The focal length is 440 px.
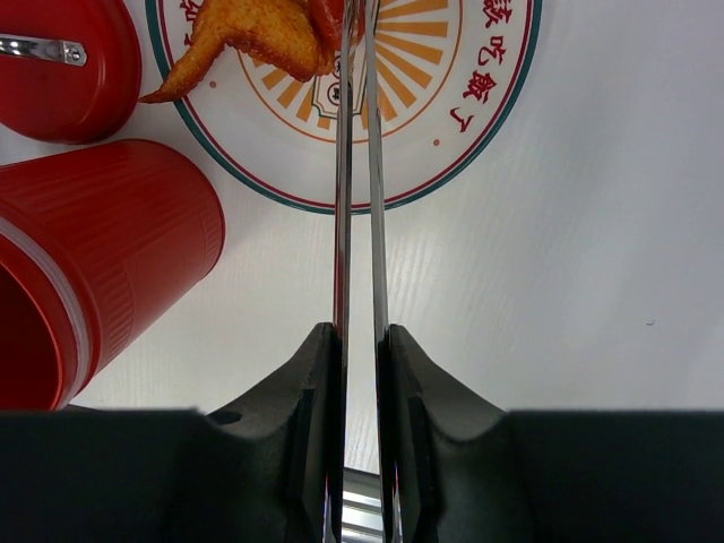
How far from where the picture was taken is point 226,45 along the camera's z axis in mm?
244

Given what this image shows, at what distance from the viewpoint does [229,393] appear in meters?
0.355

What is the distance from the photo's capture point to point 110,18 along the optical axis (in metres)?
0.239

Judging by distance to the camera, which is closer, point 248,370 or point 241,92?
point 241,92

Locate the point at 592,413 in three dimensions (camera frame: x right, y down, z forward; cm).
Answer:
(1.8, 1.1, 3.4)

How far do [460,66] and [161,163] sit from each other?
178 mm

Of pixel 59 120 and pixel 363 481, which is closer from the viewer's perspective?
pixel 59 120

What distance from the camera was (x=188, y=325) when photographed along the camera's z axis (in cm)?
33.3

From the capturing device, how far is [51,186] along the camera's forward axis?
7.36 inches

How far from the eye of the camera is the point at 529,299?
294 millimetres

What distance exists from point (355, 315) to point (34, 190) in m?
0.196

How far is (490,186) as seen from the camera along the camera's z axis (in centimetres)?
26.7

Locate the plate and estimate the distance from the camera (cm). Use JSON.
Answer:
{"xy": [475, 126], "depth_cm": 23.9}

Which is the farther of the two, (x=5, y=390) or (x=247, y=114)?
(x=247, y=114)

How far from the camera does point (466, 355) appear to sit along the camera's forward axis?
1.038ft

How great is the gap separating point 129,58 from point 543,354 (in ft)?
1.057

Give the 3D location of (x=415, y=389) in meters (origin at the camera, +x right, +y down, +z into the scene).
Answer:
(0.010, 0.023, 0.090)

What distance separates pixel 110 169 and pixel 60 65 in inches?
3.00
